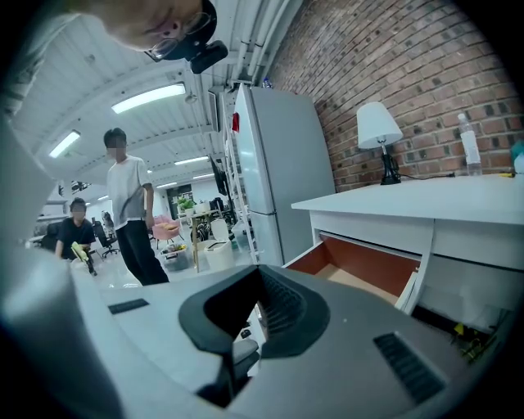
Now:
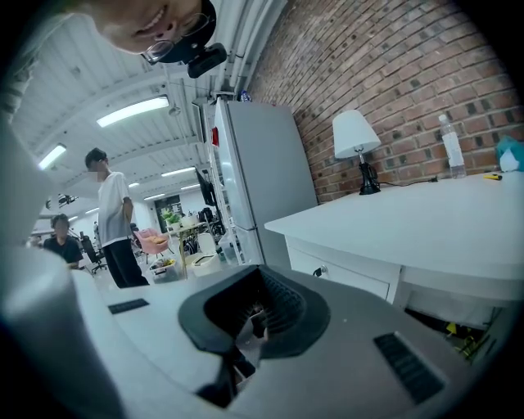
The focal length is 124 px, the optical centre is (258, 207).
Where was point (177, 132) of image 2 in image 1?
[192, 121]
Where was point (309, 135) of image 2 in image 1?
[330, 125]
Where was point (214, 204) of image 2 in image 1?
[227, 193]
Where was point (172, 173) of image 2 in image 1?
[185, 162]
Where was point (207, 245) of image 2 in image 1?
[220, 231]
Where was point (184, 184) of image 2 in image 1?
[196, 173]
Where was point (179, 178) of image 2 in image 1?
[192, 168]
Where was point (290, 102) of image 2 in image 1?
[311, 92]
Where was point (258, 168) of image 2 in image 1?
[280, 154]
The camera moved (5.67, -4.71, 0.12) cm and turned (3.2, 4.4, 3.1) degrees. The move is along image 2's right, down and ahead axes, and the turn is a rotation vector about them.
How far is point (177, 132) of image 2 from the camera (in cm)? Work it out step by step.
Match in image 1: (192, 121)
Lens distortion: too large to triangulate
Estimated depth ~ 242.6 cm
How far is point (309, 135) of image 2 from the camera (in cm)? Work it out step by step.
Match in image 1: (330, 125)
Lens distortion: too large to triangulate
Estimated depth ~ 80.4 cm
